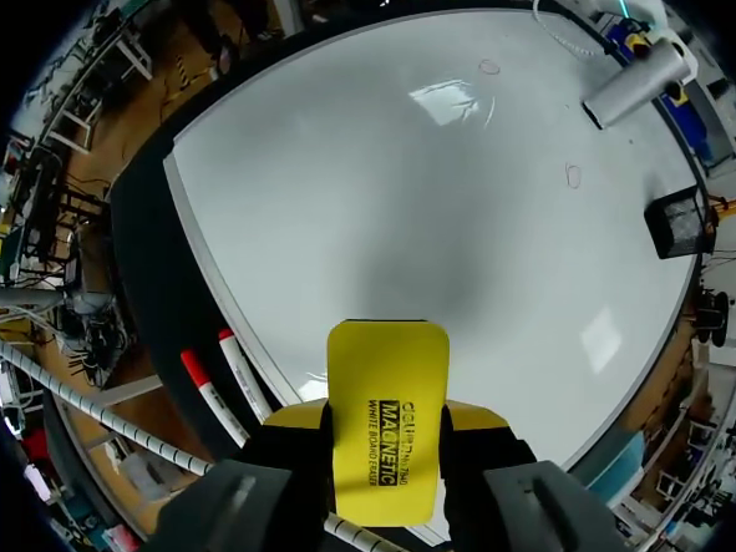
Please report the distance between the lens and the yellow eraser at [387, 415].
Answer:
9.1cm
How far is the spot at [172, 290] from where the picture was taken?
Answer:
21.1cm
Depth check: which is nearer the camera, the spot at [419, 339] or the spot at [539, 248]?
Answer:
The spot at [419, 339]
